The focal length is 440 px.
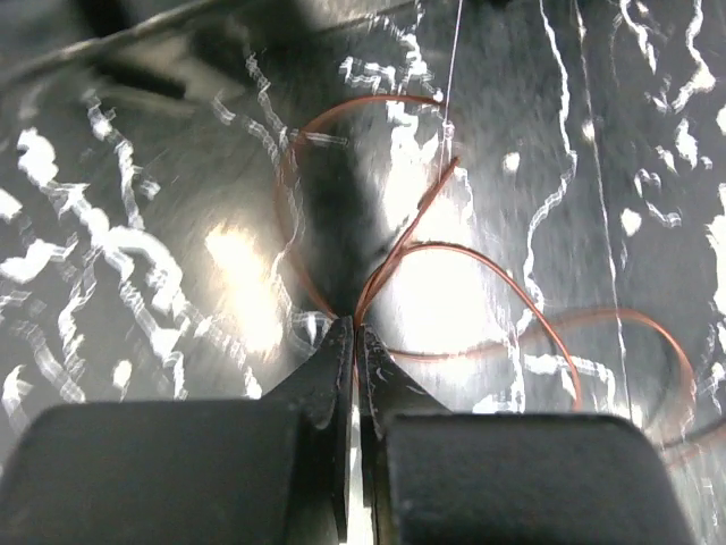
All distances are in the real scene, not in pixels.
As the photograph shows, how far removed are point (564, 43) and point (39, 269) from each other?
0.19 metres

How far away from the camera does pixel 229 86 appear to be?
13.5 centimetres

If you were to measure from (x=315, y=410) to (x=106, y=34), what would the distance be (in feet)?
0.21

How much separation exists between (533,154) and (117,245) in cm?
14.2

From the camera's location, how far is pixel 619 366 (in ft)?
0.56

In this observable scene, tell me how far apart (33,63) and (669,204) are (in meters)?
0.18

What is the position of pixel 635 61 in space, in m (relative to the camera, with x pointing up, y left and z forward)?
(0.069, -0.087, 0.140)

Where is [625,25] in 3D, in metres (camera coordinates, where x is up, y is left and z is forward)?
(0.079, -0.082, 0.137)

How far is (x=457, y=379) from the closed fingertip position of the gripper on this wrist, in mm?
46

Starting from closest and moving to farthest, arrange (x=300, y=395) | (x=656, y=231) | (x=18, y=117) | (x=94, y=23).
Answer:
(x=94, y=23) < (x=300, y=395) < (x=18, y=117) < (x=656, y=231)

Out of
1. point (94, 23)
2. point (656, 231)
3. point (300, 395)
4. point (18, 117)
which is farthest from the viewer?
point (656, 231)

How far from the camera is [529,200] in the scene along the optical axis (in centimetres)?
15.0

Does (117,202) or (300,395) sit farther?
(117,202)

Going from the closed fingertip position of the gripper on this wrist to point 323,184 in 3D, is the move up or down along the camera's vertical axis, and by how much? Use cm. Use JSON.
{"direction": "up", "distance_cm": 5.0}

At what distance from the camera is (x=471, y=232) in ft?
0.50

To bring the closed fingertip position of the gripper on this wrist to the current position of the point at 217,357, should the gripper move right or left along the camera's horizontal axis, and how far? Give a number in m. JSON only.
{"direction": "left", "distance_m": 0.051}

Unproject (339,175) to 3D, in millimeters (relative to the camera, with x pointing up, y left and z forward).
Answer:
(33, 8, 145)

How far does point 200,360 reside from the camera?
160mm

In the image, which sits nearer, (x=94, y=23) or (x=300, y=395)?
(x=94, y=23)

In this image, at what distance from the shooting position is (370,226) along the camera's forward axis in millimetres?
150

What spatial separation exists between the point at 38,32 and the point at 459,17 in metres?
0.11

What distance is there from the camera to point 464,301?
0.522ft

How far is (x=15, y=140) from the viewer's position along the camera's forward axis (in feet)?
0.45

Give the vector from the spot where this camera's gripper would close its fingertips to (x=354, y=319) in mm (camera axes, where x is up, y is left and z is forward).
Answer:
(4, 2, 6)

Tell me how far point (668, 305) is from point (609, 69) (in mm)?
89

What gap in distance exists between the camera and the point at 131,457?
1.24 inches

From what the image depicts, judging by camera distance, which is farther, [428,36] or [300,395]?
[428,36]
